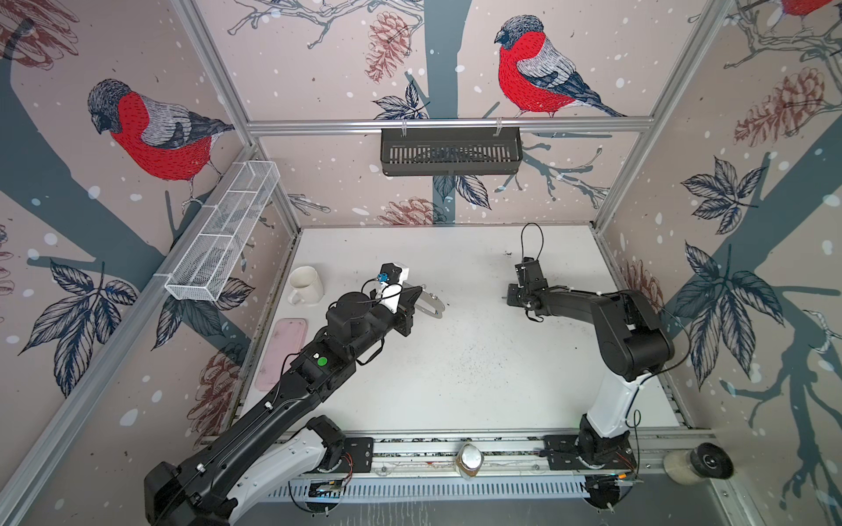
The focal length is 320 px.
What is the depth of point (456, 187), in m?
1.178
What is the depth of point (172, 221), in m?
0.719
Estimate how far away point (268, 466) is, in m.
0.538
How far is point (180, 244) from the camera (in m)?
0.709
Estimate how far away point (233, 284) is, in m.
0.927
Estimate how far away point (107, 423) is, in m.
0.582
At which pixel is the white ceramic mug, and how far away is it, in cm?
(306, 285), 95.8 cm
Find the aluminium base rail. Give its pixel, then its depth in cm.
(395, 455), 75.9 cm
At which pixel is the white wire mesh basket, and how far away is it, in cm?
(227, 223), 82.9 cm
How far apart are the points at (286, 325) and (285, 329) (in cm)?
1.2
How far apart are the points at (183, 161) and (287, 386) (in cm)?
62.0
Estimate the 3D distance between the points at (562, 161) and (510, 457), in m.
0.899
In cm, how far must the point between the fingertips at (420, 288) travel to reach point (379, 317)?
13.1
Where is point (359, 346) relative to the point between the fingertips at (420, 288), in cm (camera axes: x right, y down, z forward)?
-10.3, 8.6, -14.0
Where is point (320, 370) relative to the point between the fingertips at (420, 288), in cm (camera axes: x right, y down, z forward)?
-15.3, 11.0, -19.3
